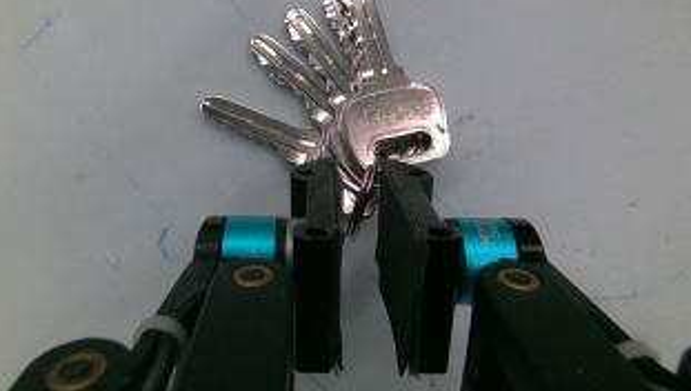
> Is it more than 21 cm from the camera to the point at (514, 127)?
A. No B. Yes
A
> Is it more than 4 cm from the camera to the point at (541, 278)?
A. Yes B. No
A
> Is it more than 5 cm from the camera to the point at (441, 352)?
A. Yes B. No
A
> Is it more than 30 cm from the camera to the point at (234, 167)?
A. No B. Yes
A
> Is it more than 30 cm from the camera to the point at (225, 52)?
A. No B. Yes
A
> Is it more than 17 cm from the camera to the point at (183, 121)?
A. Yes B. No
B
